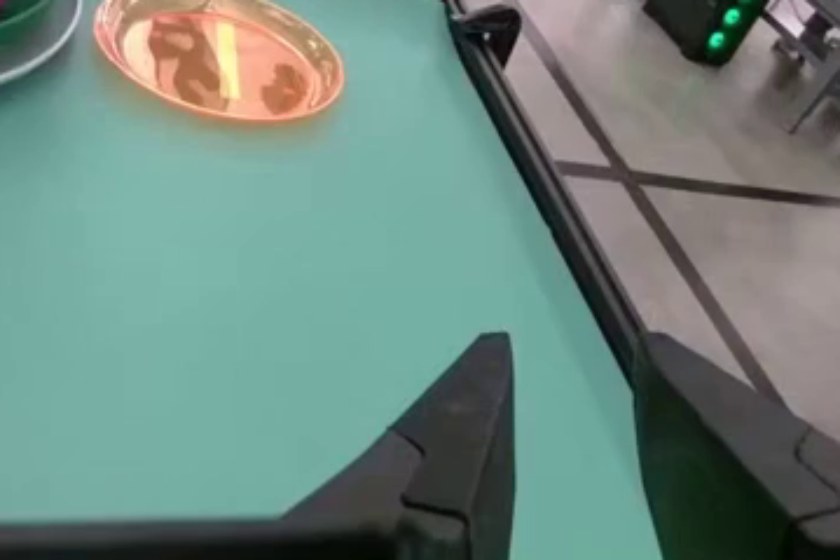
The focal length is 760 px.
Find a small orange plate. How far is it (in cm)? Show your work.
Location: (209, 45)
Endpoints: (97, 11), (339, 92)
Apparent size = √((339 - 97)² + (92 - 11)²) = 255 px
Physical size ≈ 16.0 cm
Distance = focal length × physical size / apparent size = 760 × 16.0 / 255 = 47.7 cm
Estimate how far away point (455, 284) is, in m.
0.445
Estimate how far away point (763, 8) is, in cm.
354.6
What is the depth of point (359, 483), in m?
0.065
